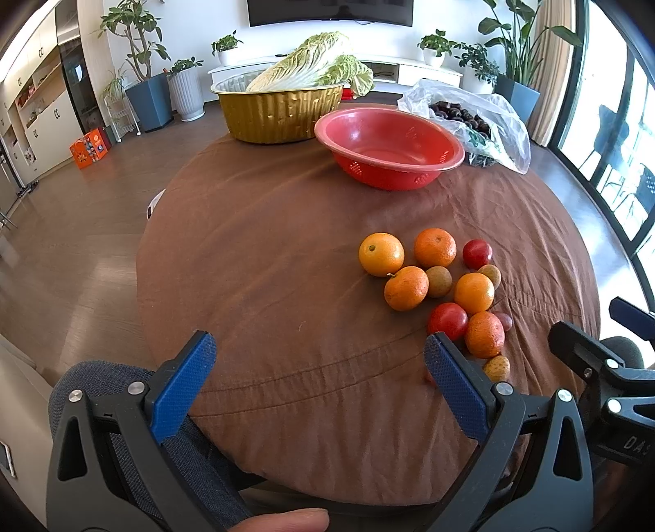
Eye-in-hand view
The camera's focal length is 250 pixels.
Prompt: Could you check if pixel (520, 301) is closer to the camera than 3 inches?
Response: no

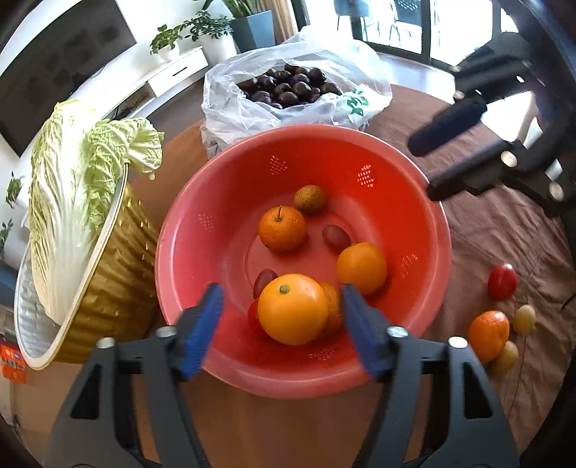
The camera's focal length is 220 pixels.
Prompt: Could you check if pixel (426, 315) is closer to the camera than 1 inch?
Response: no

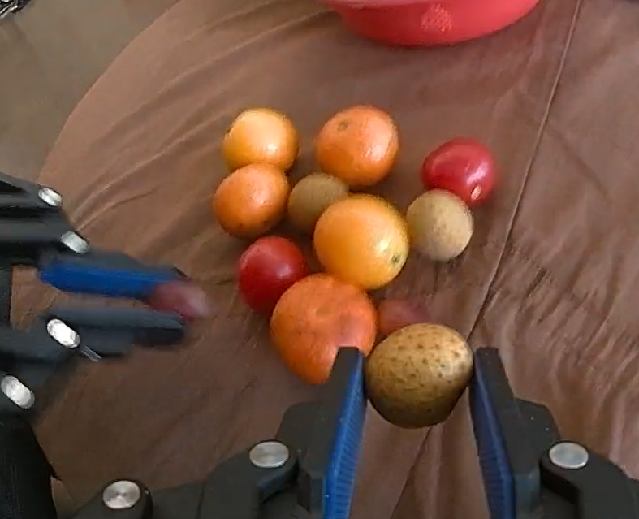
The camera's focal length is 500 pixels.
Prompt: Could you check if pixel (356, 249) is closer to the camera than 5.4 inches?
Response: no

